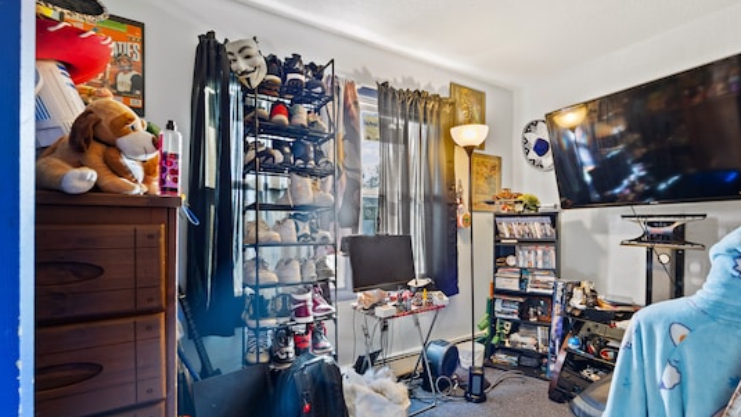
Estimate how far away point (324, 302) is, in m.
2.107
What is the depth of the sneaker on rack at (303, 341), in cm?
198.0
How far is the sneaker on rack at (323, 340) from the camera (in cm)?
204.9
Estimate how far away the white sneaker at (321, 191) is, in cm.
215.1
